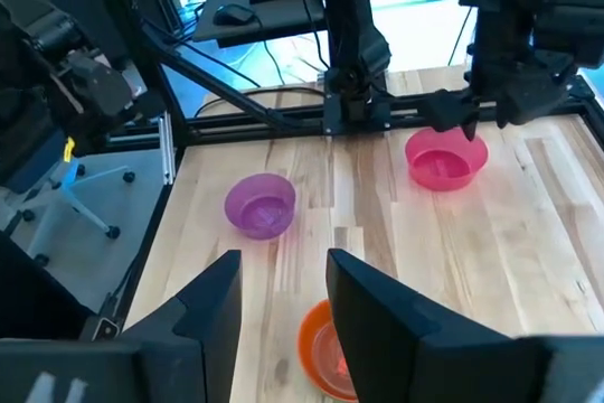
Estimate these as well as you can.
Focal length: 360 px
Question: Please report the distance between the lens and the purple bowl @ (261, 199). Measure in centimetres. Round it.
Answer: about 65 centimetres

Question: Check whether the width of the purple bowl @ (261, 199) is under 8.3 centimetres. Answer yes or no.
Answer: no

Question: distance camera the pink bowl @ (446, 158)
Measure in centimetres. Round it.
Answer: about 62 centimetres

